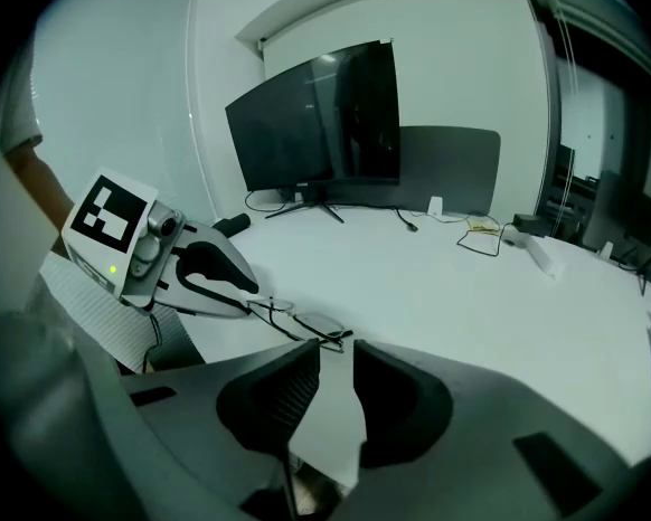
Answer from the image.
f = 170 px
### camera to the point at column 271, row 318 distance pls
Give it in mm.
234 mm

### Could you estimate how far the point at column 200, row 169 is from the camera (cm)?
67.7 cm

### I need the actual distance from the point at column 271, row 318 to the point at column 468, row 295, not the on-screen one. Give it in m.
0.290 m

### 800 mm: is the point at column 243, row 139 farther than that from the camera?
no

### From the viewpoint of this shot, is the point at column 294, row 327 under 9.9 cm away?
no

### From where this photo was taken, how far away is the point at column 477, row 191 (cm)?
35.4 cm

